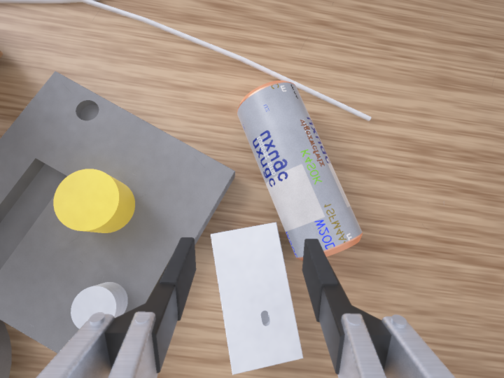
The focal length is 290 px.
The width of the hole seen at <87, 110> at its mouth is 1.8 cm.
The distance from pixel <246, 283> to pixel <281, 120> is 11.9 cm.
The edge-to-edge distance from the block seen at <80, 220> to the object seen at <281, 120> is 1.9 cm.
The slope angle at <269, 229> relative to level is 0°.
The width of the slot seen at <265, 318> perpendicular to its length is 0.6 cm.
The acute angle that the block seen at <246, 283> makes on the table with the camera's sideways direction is 80°.
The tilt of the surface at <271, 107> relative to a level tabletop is 15°.
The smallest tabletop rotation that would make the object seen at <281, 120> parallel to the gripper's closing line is 68°.
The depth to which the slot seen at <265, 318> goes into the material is 0.6 cm.
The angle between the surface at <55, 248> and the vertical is 90°.
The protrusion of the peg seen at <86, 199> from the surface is 3.2 cm.
